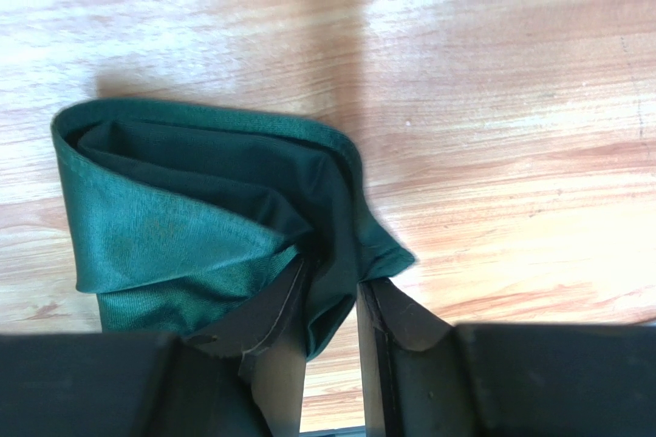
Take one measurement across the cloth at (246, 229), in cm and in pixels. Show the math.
Actual size ≈ 14.0 cm
Endpoints: (66, 207), (405, 249)
Apparent size = √((405 - 66)² + (249 - 207)²) = 342 px
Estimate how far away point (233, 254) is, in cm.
15.3
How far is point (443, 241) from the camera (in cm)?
18.2
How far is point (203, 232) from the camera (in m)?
0.149
